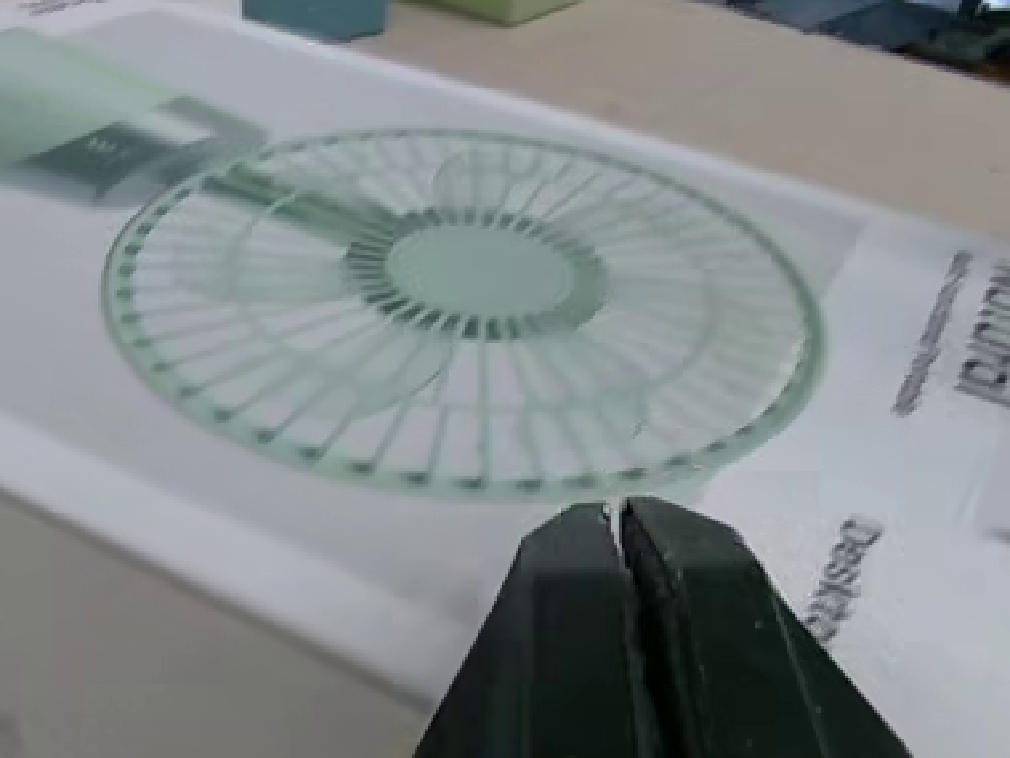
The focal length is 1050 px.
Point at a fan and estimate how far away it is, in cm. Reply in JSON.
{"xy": [447, 312], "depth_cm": 15.9}
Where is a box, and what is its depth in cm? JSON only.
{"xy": [171, 349], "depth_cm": 14.3}
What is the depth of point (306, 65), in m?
0.23
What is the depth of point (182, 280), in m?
0.16
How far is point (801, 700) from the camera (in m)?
0.07
